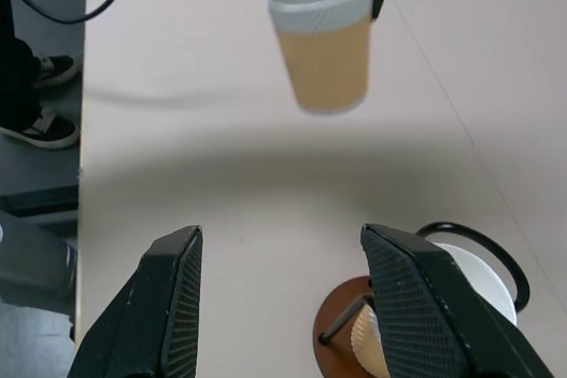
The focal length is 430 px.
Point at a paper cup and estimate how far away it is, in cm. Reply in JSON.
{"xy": [321, 19], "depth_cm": 25.0}
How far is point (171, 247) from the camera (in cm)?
8.3
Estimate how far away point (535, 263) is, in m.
0.391
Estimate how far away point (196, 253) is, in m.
0.092
